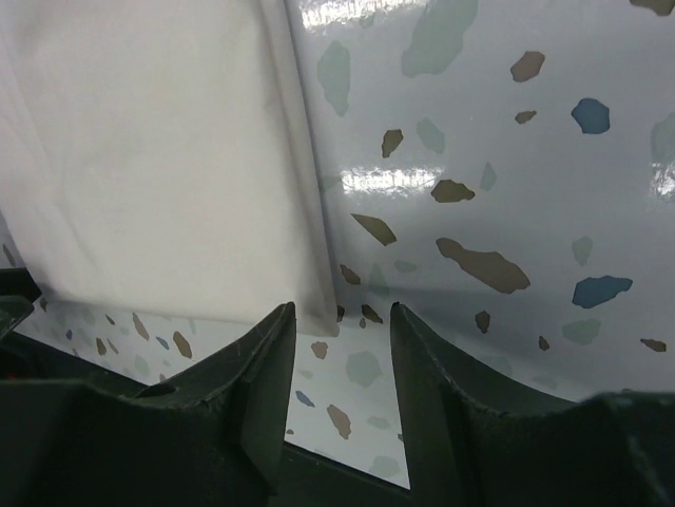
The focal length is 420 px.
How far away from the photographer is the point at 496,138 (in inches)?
4.60

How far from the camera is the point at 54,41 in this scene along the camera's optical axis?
7.70 inches

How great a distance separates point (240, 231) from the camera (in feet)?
0.53

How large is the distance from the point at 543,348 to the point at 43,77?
25.9cm

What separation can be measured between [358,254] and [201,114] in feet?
0.26

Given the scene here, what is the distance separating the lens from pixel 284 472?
24.7cm

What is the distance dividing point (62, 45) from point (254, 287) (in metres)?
0.15

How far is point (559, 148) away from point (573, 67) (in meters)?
0.02

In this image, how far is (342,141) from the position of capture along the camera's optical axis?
0.14 meters

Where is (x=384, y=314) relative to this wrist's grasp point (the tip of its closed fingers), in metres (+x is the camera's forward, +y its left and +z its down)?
(0.014, -0.016, 0.003)

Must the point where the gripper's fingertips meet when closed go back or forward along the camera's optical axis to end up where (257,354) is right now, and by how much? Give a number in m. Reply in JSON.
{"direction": "back", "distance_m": 0.057}

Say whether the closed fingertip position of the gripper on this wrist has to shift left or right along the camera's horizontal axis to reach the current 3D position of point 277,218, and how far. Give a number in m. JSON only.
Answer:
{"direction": "left", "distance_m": 0.023}

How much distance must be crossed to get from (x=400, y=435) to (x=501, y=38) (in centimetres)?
15.9

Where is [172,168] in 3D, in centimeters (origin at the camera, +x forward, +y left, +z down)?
(17.5, 7.4, -3.9)

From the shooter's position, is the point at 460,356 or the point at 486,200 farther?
the point at 486,200

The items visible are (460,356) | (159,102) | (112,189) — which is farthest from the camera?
(112,189)

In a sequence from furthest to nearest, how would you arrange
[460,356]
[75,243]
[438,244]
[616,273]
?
1. [75,243]
2. [438,244]
3. [616,273]
4. [460,356]

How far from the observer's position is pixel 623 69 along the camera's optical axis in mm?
96

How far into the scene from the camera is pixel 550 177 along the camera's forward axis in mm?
114

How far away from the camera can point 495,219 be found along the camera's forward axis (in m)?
0.13

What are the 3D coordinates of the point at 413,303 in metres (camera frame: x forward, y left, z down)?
(0.154, -0.025, 0.016)

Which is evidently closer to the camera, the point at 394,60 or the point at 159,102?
the point at 394,60

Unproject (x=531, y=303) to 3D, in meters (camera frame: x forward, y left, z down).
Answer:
(0.131, -0.059, 0.014)

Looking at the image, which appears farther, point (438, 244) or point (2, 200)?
point (2, 200)

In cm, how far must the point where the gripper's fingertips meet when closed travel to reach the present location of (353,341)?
3.3

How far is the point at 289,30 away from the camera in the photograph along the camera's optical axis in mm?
135

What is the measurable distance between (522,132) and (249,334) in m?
0.09
